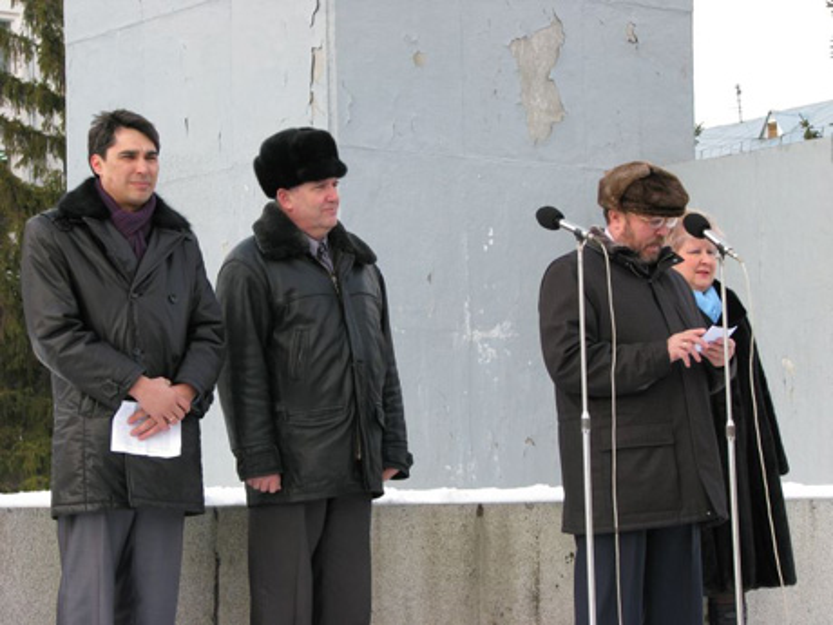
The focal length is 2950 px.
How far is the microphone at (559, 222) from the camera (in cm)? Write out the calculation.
Opposite edges: (537, 209), (593, 237)
Real span across the line of sight ~ 18.2 cm
Span in pixels = sqrt((593 - 537)**2 + (237 - 209)**2) = 63 px
Depth = focal length * real span / span in pixels = 2950 * 18.2 / 63 = 852.2 cm
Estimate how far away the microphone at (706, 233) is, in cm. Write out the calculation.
Opposite edges: (683, 218), (741, 260)
Real span across the line of sight ~ 21.5 cm
Span in pixels = sqrt((741 - 683)**2 + (260 - 218)**2) = 72 px
Depth = focal length * real span / span in pixels = 2950 * 21.5 / 72 = 880.9 cm
